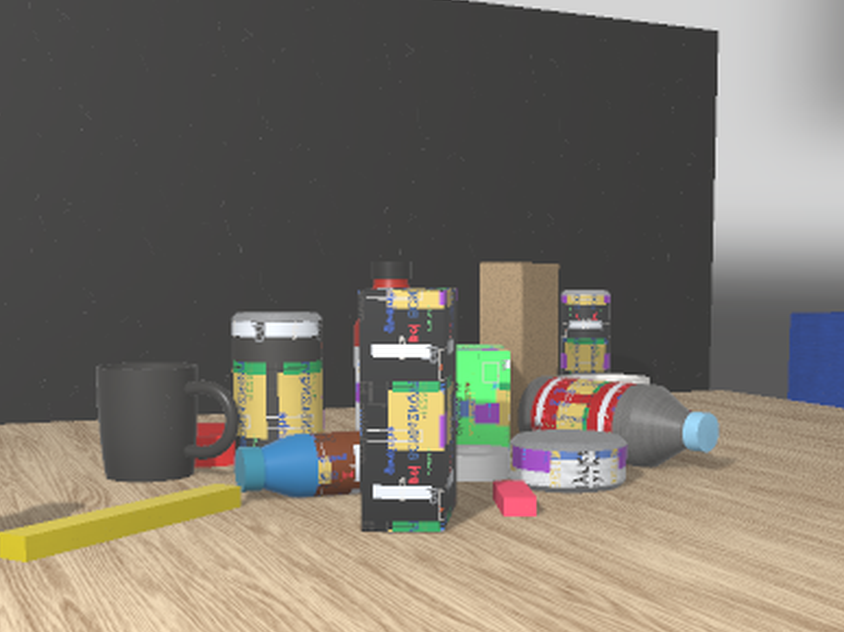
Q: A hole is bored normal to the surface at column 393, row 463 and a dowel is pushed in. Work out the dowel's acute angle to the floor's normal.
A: 90 deg
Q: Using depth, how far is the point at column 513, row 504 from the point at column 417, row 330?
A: 13.5 centimeters
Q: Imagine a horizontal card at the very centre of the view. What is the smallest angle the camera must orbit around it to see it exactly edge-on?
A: 2 deg
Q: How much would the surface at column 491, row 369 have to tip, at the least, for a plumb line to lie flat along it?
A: 0 deg
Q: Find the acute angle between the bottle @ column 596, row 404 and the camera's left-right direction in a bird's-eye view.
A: 47 deg
